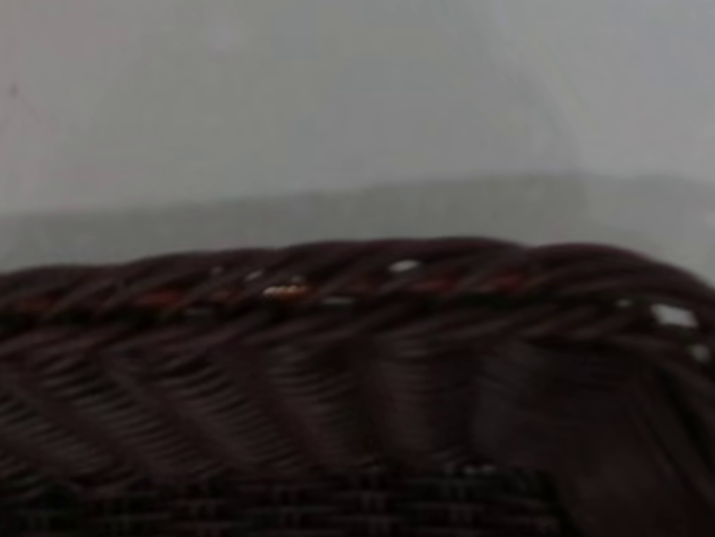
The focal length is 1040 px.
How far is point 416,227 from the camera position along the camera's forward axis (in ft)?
0.926

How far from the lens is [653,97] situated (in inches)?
10.62

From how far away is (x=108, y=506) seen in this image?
302 millimetres

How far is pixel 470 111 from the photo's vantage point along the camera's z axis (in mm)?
278

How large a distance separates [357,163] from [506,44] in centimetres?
5.1

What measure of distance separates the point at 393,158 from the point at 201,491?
10.6 cm

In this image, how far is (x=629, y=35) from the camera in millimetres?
270

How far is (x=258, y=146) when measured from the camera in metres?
0.287

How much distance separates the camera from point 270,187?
0.287m

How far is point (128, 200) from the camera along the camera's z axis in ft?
0.964

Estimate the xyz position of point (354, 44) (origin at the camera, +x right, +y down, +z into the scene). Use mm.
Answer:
(-1, -60, 281)

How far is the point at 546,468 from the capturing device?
11.00 inches

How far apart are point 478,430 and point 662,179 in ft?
0.269

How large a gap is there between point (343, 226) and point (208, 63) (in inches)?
2.27

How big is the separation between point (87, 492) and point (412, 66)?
0.484 feet

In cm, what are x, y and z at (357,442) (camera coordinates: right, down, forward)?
(0.0, 4.6, 27.9)

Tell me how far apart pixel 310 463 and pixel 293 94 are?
10.0cm

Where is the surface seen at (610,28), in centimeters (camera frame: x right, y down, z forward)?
(6.6, -6.3, 27.0)
